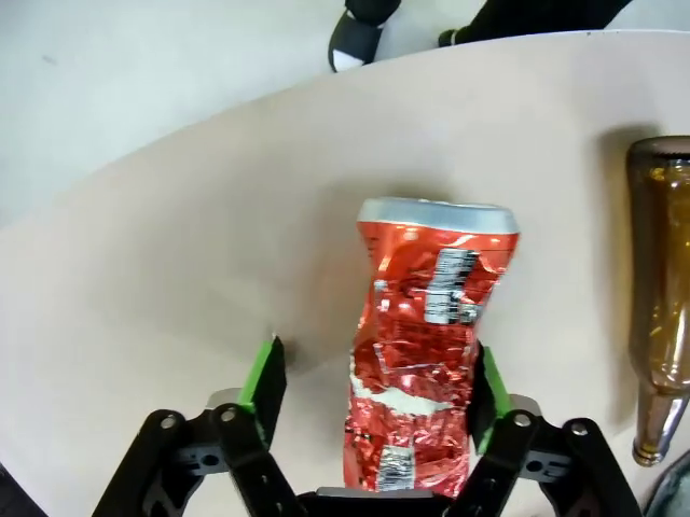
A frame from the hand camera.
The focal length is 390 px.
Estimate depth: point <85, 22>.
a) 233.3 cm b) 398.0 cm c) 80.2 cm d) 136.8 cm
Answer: c)
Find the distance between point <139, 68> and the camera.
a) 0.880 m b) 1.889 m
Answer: a)
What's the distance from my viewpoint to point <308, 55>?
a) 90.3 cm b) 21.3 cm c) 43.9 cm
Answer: a)
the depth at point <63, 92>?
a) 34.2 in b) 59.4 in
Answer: a)
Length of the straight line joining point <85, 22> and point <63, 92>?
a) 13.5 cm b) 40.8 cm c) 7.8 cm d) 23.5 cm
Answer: d)
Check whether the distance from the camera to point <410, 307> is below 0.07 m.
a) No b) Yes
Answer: a)
